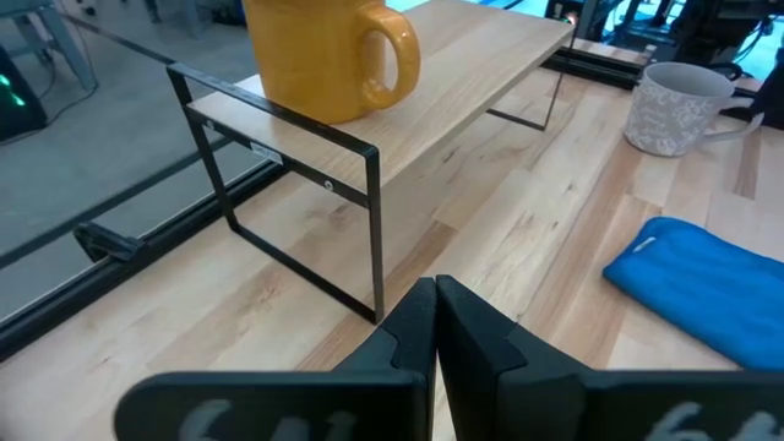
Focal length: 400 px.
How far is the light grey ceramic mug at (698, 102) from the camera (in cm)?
51.6
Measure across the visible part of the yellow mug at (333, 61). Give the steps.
Physical size ≈ 11.7 cm
Opposite edges: (257, 61), (419, 61)
Size in pixels = 419 − 257 = 162 px
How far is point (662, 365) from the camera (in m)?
0.328
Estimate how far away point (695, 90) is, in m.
0.530
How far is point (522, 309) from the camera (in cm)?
36.6
